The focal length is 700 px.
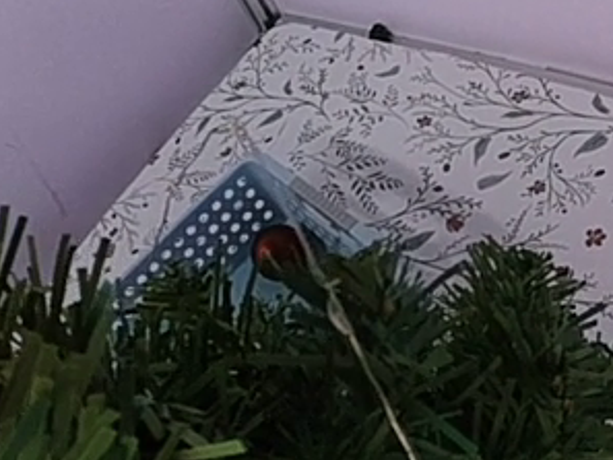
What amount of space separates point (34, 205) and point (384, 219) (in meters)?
0.44

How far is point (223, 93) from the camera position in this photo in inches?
32.32

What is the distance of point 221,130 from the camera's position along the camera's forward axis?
2.560ft

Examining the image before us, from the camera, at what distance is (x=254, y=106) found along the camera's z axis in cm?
77.9

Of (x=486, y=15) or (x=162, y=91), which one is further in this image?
(x=162, y=91)

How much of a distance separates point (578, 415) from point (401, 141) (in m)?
0.54

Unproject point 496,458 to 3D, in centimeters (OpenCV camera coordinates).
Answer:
(3.4, 4.3, 12.3)

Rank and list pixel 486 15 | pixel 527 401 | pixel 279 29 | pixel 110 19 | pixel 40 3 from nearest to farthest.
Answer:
pixel 527 401
pixel 486 15
pixel 40 3
pixel 110 19
pixel 279 29

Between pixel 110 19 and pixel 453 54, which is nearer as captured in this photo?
pixel 453 54

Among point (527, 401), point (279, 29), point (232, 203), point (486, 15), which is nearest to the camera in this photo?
point (527, 401)

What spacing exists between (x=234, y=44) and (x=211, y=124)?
0.18 metres

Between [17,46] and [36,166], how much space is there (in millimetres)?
141

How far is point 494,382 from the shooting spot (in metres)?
0.13

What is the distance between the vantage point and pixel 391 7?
2.428 feet

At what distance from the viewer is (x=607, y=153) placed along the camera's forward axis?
0.54m

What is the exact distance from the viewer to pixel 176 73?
0.87 metres

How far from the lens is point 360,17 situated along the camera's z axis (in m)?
0.79

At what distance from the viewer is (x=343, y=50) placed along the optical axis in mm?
769

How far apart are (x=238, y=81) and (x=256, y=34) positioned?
0.481ft

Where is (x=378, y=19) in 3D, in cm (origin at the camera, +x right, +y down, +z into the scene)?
(7.8, -23.9, 77.1)

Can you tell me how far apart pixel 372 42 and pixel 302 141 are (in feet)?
0.48

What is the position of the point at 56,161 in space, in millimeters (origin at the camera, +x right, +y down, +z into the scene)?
(-297, -78, 798)

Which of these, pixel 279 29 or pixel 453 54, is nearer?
pixel 453 54
